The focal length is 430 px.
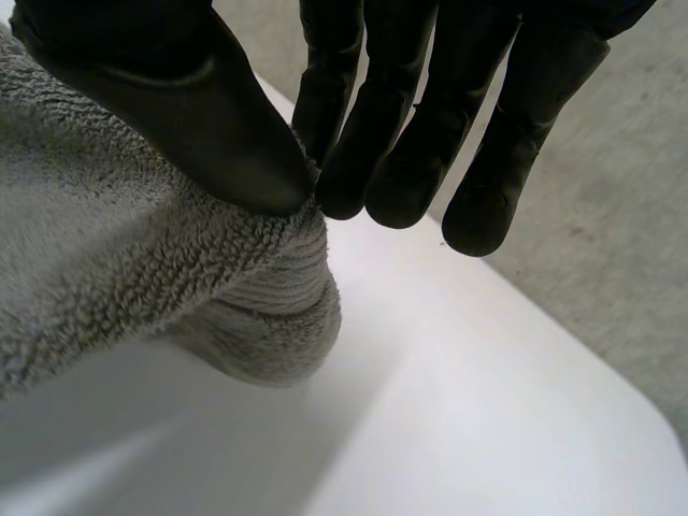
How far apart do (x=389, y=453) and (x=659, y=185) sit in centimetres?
44.6

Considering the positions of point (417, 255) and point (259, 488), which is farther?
point (417, 255)

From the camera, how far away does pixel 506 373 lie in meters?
0.406

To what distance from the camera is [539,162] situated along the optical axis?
53.0 cm

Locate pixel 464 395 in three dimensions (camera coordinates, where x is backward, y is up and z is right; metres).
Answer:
(-0.348, -0.116, 0.103)

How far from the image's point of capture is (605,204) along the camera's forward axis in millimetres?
509

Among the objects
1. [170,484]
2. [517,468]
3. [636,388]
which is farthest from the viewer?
[636,388]

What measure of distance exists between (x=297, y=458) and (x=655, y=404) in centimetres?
53.4

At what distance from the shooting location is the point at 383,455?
0.865 feet

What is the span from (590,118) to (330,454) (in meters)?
0.477

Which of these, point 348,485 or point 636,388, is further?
point 636,388

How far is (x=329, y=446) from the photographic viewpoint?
24.9 cm

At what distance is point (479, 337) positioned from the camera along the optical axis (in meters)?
0.431

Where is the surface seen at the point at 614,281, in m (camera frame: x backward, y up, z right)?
(-0.527, -0.033, 0.344)

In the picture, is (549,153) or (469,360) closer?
(469,360)

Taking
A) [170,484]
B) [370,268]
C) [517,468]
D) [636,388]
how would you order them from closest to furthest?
[170,484] → [517,468] → [370,268] → [636,388]

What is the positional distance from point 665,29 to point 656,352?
0.373 m

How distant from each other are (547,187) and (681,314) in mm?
217

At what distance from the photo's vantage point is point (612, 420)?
0.446 m

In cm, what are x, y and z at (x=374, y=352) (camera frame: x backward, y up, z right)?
(-33.0, -7.6, 2.7)

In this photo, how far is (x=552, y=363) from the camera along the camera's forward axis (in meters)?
0.473

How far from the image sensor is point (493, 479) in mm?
294

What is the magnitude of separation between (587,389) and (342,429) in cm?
35.0
